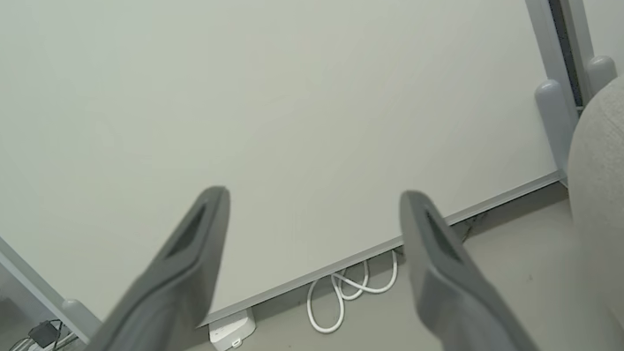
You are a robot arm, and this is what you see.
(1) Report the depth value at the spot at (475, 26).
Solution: About 60.1 centimetres.
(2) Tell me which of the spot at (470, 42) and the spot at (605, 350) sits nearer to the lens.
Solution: The spot at (605, 350).
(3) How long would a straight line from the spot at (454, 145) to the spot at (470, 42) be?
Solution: About 16.2 centimetres.
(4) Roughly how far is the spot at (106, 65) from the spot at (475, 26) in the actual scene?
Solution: About 53.2 centimetres.
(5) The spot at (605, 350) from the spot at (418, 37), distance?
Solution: About 47.7 centimetres.
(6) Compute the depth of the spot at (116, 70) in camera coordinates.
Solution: About 63.3 centimetres.
